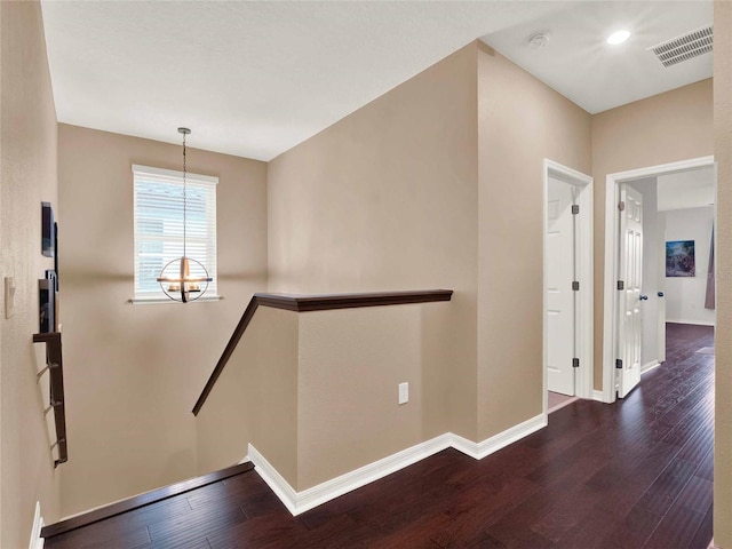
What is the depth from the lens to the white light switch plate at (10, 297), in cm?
133.4
